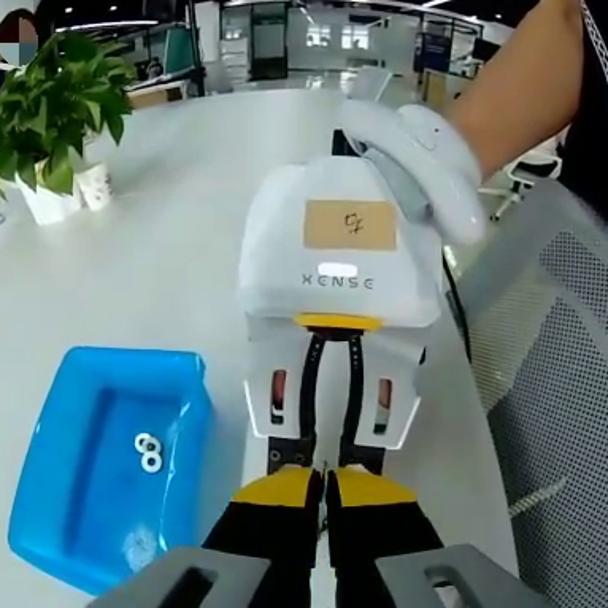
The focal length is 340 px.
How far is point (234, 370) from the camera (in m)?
0.27
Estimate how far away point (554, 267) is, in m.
0.24
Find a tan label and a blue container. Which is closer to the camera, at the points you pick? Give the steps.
Tan label: pixel (337, 224), depth ≈ 9.0 cm
Blue container: pixel (94, 518), depth ≈ 16.5 cm
Compare the depths: 9.0 < 16.5
Closer: tan label
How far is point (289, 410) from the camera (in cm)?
15.5
